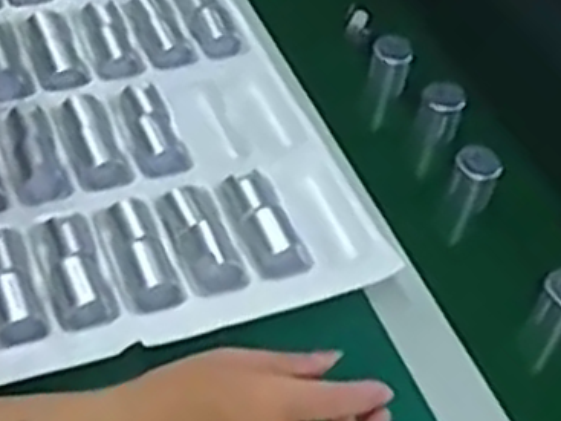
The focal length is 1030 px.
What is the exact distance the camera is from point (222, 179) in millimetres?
712

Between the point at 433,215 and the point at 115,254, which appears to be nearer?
the point at 115,254

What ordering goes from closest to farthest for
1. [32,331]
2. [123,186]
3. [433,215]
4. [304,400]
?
[304,400] → [32,331] → [123,186] → [433,215]

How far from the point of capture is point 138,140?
0.72m

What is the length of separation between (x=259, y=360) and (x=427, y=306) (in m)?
0.13

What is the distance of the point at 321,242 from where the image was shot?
686 mm

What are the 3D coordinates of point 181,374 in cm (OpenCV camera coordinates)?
(-5.5, 9.0, 56.9)

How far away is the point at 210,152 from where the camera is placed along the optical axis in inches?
28.65

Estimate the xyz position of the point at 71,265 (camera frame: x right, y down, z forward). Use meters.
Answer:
(-0.130, 0.035, 0.637)

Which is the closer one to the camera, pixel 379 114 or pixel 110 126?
pixel 110 126

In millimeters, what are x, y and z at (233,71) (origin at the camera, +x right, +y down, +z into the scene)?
(-36, -107, 795)

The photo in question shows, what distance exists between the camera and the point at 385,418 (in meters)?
0.58

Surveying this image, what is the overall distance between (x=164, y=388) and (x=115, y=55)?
1.024ft

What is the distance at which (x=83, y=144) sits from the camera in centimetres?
70.6

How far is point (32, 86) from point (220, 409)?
0.33 metres

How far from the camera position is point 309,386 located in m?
0.56

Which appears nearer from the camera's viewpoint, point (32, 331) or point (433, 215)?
point (32, 331)

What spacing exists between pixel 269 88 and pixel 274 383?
0.29m

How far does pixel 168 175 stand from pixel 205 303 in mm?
110

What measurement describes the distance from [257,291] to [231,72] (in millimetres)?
209

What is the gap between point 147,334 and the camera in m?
0.63

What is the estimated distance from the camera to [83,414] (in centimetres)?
55.6

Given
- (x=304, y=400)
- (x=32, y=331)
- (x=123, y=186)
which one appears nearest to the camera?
(x=304, y=400)
